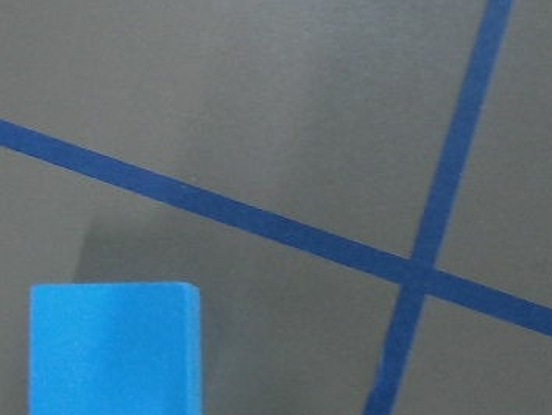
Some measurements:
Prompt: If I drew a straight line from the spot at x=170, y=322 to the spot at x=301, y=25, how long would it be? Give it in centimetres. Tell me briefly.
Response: approx 14 cm

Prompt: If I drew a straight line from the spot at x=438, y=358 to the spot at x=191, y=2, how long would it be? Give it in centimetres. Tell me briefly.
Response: approx 17 cm

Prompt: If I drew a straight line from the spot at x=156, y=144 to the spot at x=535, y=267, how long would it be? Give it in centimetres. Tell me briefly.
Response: approx 16 cm

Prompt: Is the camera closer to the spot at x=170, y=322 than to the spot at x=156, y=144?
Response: yes

